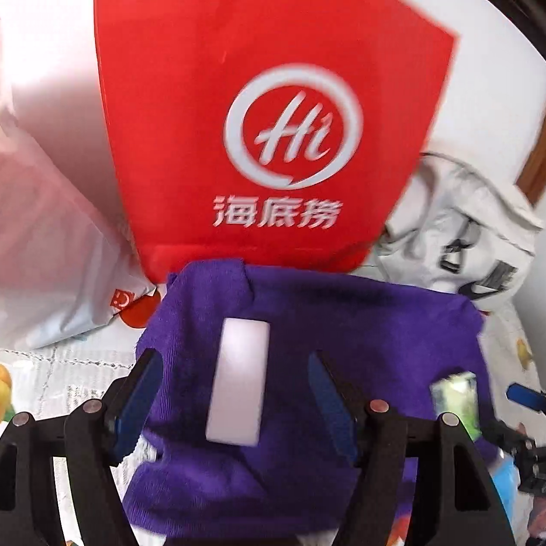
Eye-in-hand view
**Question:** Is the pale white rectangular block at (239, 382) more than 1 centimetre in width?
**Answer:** Yes.

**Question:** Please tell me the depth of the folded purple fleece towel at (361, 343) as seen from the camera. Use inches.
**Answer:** 9.0

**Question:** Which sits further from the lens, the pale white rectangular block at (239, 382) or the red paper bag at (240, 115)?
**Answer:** pale white rectangular block

